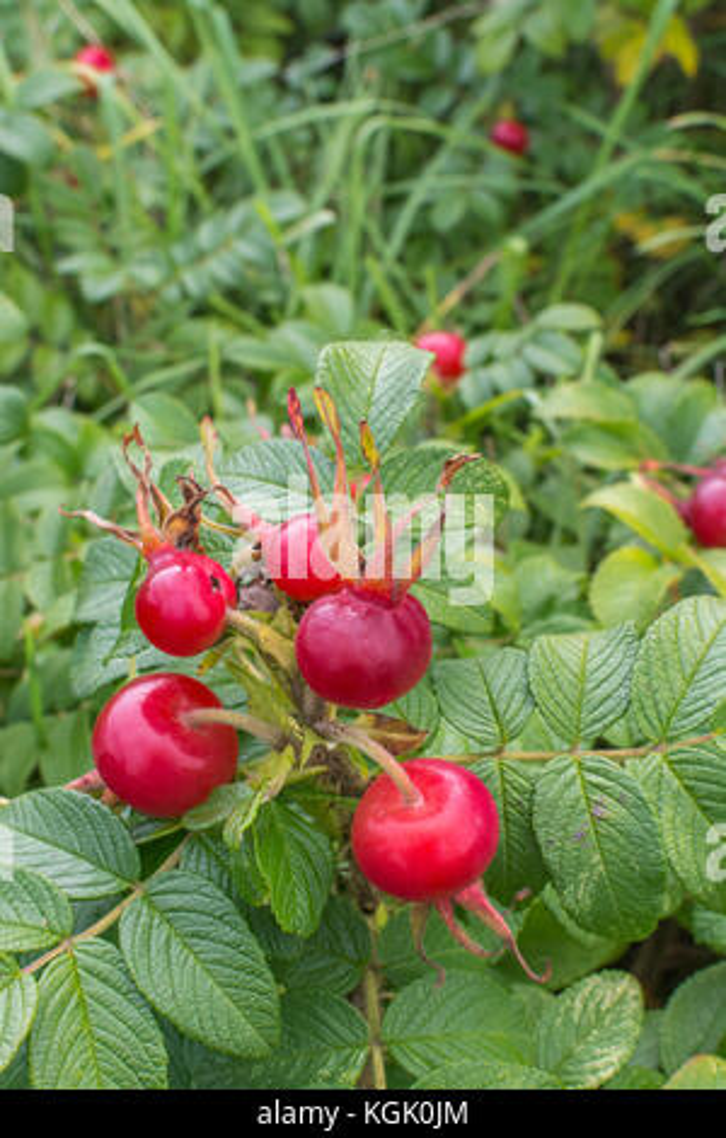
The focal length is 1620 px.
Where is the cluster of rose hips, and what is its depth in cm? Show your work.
Location: (335, 662)
Endpoints: (131, 434), (533, 976)
Size in the image = sqrt((533 - 131)^2 + (976 - 434)^2) = 675 px
True size ≈ 10.7 cm
Distance = focal length * true size / size in the image = 1620 * 10.7 / 675 = 25.7 cm
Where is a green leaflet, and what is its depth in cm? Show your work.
Location: (296, 1054)
Endpoints: (182, 1078), (366, 1030)
Size in the image = sqrt((366 - 182)^2 + (1078 - 1030)^2) = 190 px
True size ≈ 3.5 cm
Distance = focal length * true size / size in the image = 1620 * 3.5 / 190 = 29.8 cm
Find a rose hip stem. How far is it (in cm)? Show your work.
Location: (376, 756)
Endpoints: (327, 722), (419, 795)
Size in the image = sqrt((419 - 327)^2 + (795 - 722)^2) = 117 px
True size ≈ 1.9 cm
Distance = focal length * true size / size in the image = 1620 * 1.9 / 117 = 26.3 cm
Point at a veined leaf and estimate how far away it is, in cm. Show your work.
Location: (202, 964)
Endpoints: (146, 889), (264, 1054)
Size in the image = sqrt((264 - 146)^2 + (1054 - 889)^2) = 203 px
True size ≈ 3.3 cm
Distance = focal length * true size / size in the image = 1620 * 3.3 / 203 = 26.3 cm
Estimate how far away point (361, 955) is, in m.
0.31
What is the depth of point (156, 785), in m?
0.27
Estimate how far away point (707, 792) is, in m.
0.27
